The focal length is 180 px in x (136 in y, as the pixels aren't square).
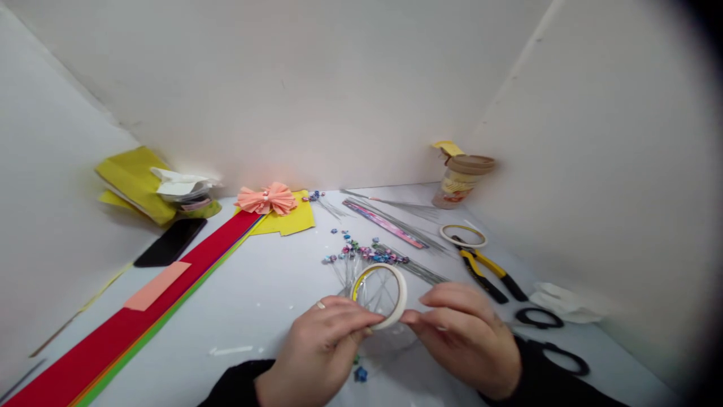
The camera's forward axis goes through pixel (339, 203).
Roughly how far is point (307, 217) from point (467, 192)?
405mm

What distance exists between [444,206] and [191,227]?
702mm

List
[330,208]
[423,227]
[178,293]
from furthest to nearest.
[330,208], [423,227], [178,293]

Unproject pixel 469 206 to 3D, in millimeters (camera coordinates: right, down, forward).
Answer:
(349, 9, 475)

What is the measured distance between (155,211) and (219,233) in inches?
5.96

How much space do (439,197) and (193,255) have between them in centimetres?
60.4

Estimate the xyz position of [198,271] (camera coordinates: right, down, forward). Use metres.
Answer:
(-0.264, 0.170, 0.336)

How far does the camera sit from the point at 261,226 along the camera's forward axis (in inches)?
17.39

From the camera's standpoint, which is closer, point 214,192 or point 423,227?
point 423,227

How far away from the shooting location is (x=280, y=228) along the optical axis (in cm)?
43.6

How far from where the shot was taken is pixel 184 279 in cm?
31.9

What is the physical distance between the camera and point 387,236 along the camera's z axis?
1.320 feet

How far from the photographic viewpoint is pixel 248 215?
0.468m

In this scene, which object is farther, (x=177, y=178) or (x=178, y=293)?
(x=177, y=178)

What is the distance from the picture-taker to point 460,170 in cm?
39.3

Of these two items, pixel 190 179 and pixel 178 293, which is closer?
pixel 178 293

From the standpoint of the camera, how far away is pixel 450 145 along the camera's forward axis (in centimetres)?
45.2

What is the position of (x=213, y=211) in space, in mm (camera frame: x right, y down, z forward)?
(-348, 30, 496)

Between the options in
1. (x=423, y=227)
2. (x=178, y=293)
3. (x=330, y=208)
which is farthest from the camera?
(x=330, y=208)

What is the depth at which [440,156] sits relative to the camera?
0.478 meters

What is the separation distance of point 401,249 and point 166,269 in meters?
0.460

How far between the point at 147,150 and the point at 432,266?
69.8 cm

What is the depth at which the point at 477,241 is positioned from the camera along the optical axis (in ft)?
1.235
